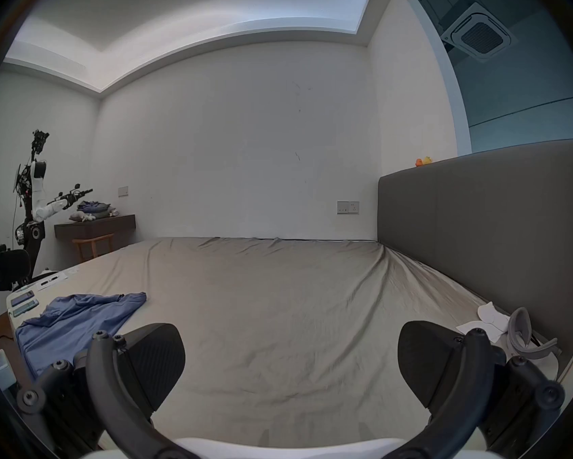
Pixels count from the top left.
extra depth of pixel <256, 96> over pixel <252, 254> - 10.0in.
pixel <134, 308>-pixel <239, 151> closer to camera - Pixel <134, 308>.
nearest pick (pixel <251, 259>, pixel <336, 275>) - Pixel <336, 275>.
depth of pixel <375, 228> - 57.3in.
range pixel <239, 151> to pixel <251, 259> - 35.8in.
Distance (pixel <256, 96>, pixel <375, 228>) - 58.1in.
